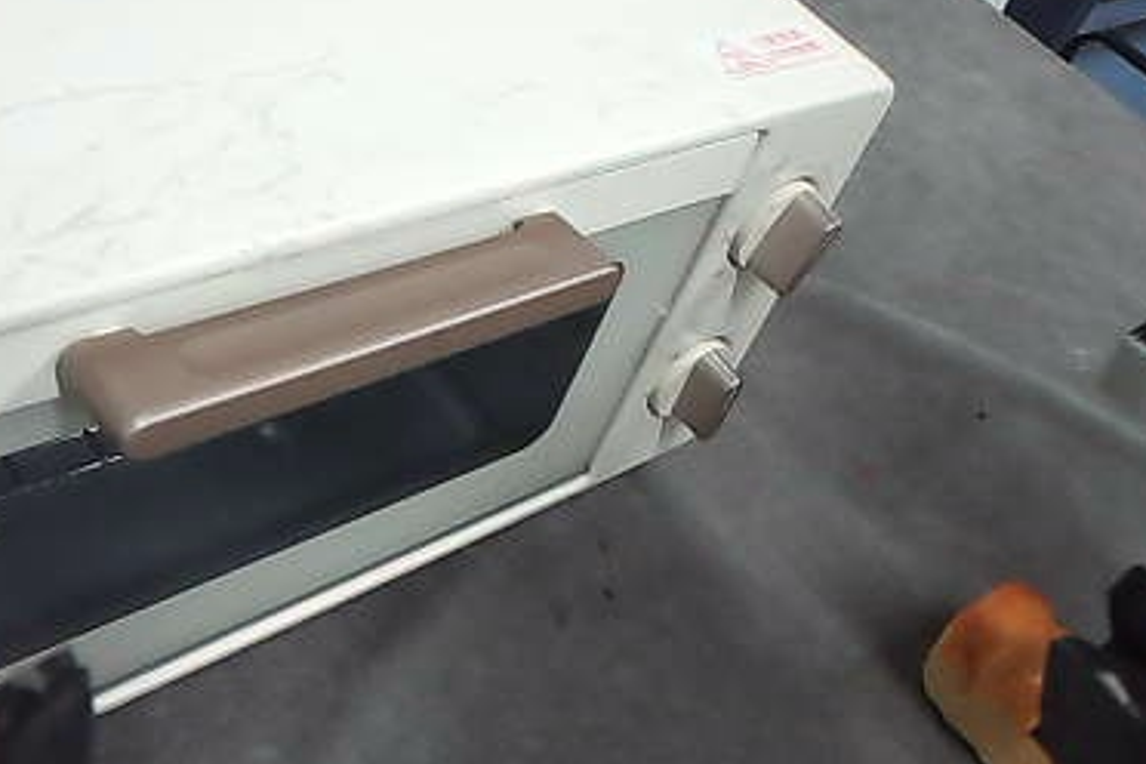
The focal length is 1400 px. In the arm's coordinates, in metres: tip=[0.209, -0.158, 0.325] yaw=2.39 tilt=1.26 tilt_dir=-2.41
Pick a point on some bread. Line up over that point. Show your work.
Bread: pixel (999, 697)
Spot straight below the gripper: below the picture
Offset right in the picture ≈ 0.235 m
Offset up in the picture ≈ 0.245 m
Picture right, in the arm's axes = (cos(yaw), sin(yaw)) = (cos(2.39), sin(2.39)) = (-0.731, 0.683)
Picture up, in the arm's axes = (-sin(yaw), cos(yaw)) = (-0.683, -0.731)
Move = offset right × picture right + offset up × picture up = 0.235 × (-0.731, 0.683) + 0.245 × (-0.683, -0.731) = (-0.339, -0.019) m
New position = tip + move = (0.209, -0.158) + (-0.339, -0.019) = (-0.130, -0.177) m
Distance to move = √((-0.339)² + (-0.019)²) = 0.340 m
Already lined up (within 0.02 m)? 0.340 ≥ 0.02, so no
